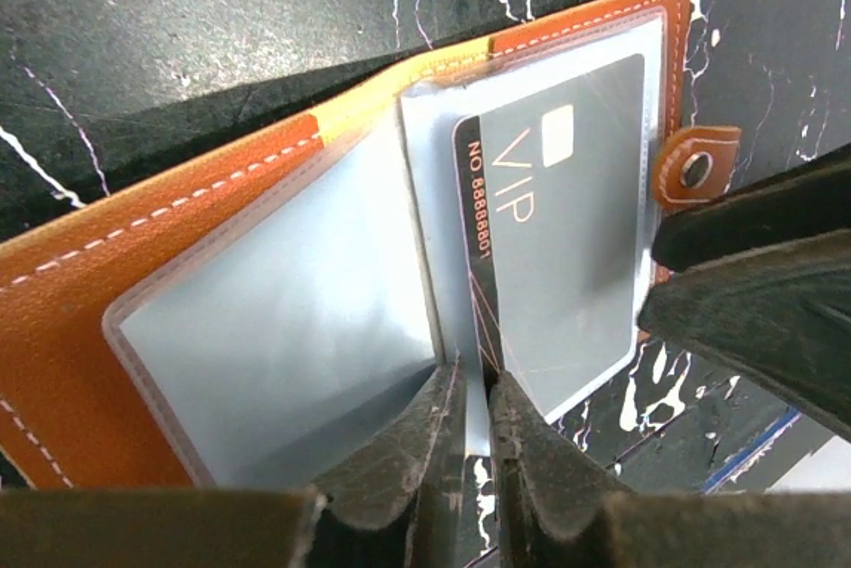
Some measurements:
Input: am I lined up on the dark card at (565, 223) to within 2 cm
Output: no
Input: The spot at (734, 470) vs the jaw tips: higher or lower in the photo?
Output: In the photo, the spot at (734, 470) appears lower than the jaw tips.
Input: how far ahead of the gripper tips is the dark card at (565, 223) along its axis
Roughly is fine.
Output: 0.02 m in the pointing direction.
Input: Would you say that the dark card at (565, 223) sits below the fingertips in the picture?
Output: No.
